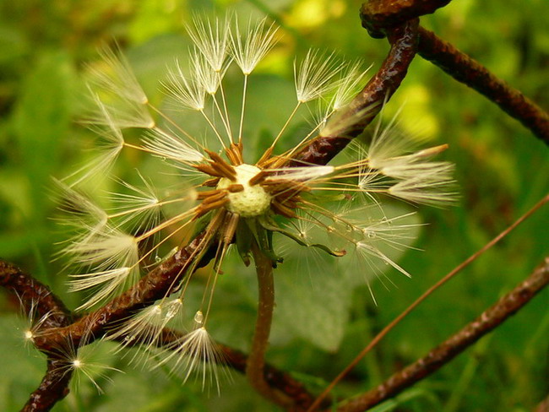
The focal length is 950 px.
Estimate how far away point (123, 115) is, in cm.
10.9
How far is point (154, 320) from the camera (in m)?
0.096
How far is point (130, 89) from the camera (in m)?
0.106
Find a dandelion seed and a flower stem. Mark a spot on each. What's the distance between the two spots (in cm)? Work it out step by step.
Dandelion seed: pixel (196, 355), depth ≈ 9.7 cm
Flower stem: pixel (263, 329), depth ≈ 10.3 cm
Offset across the image ≈ 0.7 cm
Depth offset = 10.3 - 9.7 = 0.6 cm
Distance = √(offset across the image² + depth offset²) = √(0.7² + 0.6²) = 0.9 cm
